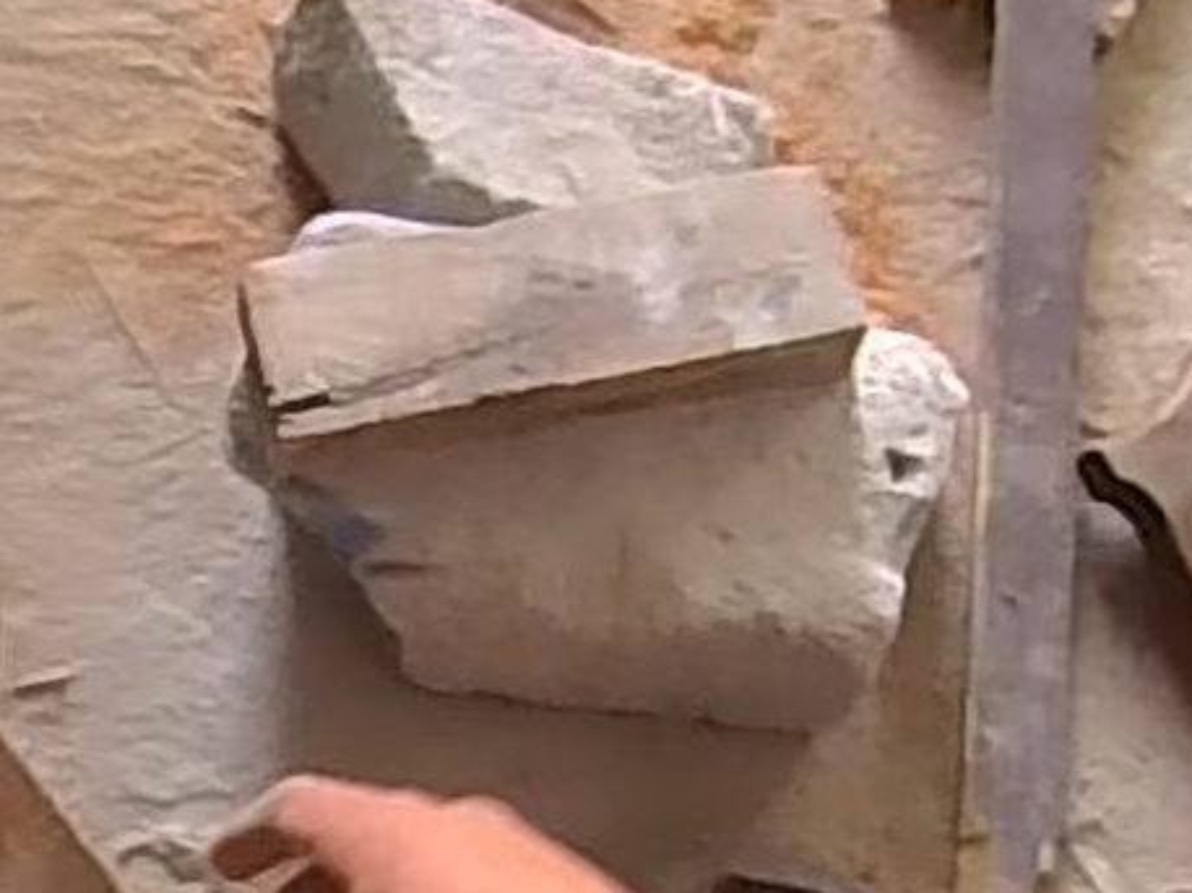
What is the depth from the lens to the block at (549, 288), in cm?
54.4
